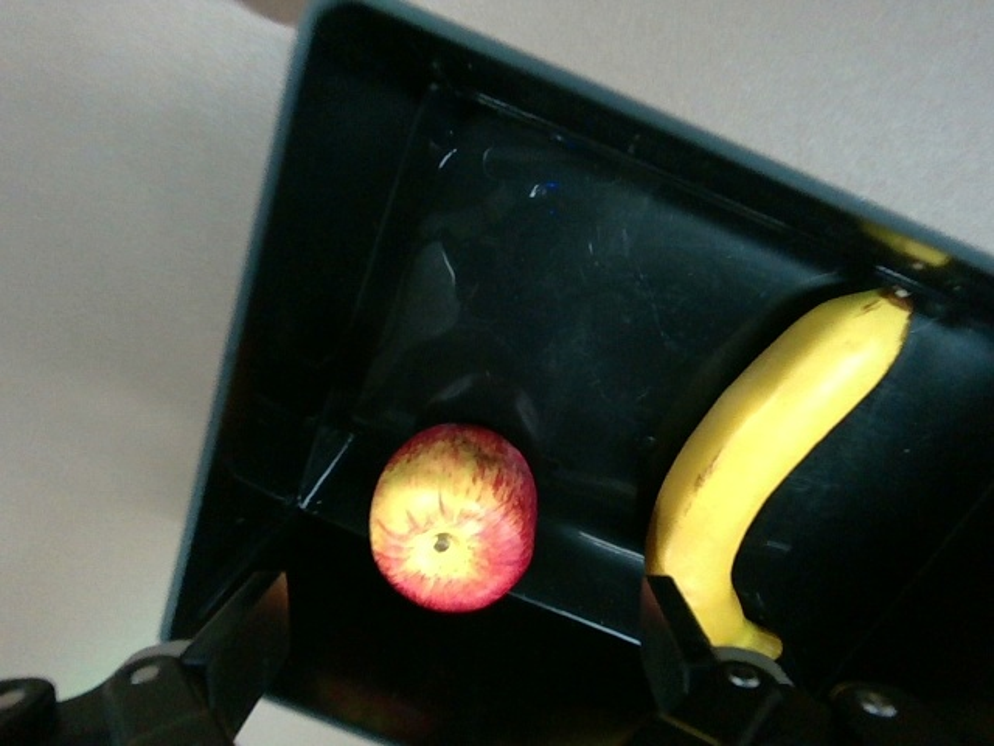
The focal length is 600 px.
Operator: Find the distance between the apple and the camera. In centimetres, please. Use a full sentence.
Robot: From the viewpoint of this photo, the apple is 23 centimetres away.
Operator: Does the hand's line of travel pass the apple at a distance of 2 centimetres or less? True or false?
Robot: True.
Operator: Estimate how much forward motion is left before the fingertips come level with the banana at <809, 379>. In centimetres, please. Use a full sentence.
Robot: For the fingertips to be even with the banana at <809, 379>, the arm must advance 7 centimetres.
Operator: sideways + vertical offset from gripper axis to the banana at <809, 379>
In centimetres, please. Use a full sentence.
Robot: The sideways and vertical offset from the gripper's axis to the banana at <809, 379> is 13 centimetres right and 6 centimetres up.
